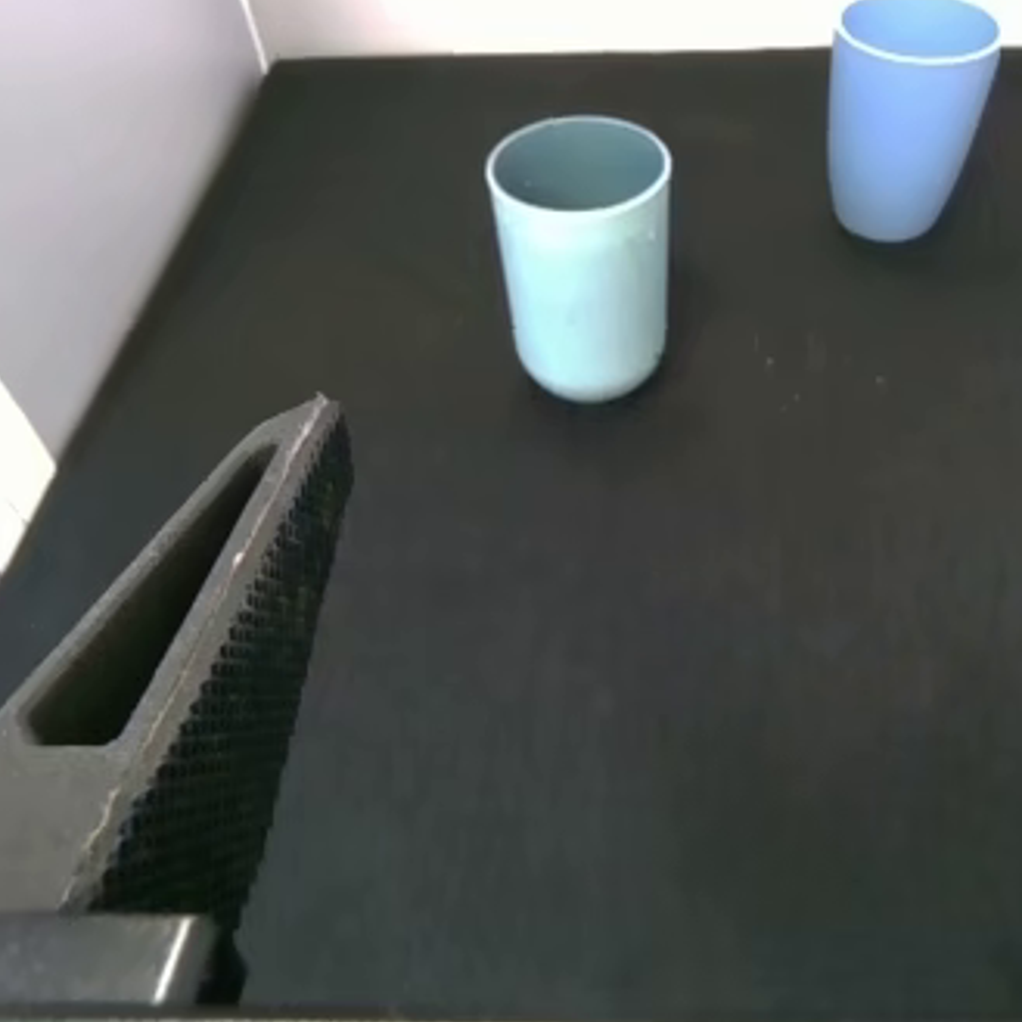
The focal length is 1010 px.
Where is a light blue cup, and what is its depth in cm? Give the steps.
Location: (889, 76)
Edges: (830, 118), (980, 118)
Span in the image = 980 − 830 = 150 px
Actual span ≈ 6.8 cm
Depth = focal length × actual span ÷ span in the image = 1010 × 6.8 ÷ 150 = 45.8 cm
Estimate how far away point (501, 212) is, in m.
0.379
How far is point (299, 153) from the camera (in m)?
0.611
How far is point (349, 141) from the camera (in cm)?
62.1
